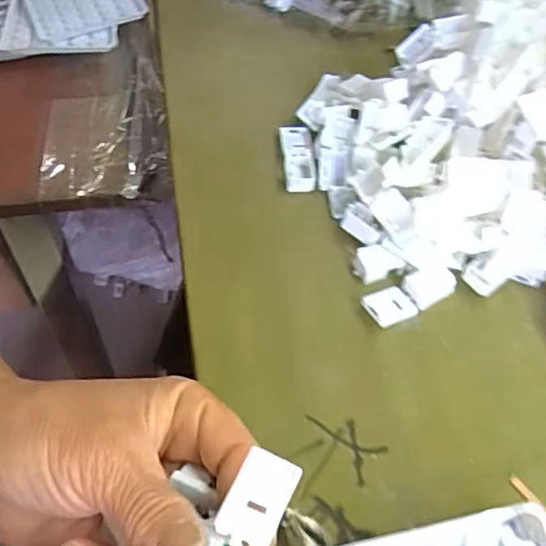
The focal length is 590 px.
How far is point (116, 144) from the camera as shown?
1.501ft

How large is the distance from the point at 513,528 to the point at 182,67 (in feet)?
1.21

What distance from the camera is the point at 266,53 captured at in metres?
0.45

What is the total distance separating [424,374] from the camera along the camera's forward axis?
12.34 inches

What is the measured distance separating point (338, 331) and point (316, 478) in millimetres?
76

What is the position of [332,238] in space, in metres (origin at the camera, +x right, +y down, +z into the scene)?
(0.036, -0.021, 0.358)

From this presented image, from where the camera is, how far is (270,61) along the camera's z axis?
0.44 metres

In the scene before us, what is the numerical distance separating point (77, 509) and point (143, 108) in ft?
1.12

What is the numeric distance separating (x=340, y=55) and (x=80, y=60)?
0.751 ft

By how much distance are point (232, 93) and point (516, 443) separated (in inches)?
11.58

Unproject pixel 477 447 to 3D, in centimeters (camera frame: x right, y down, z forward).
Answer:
(9.9, 8.4, 29.5)

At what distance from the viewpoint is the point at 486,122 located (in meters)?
0.36

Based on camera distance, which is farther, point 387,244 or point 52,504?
point 387,244

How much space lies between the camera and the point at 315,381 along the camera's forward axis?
31.1cm

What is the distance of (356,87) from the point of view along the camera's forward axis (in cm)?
39.9

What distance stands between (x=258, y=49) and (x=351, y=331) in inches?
9.88

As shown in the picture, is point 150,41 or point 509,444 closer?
point 509,444

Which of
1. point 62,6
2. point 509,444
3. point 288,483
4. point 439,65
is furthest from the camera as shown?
point 62,6

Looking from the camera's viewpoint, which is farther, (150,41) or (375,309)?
(150,41)

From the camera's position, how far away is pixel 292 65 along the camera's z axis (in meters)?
0.45

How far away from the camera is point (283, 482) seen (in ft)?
0.65

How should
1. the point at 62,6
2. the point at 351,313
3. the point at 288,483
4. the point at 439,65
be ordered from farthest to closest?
the point at 62,6, the point at 439,65, the point at 351,313, the point at 288,483

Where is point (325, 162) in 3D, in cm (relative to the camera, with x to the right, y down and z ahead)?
(3.4, -7.3, 38.0)
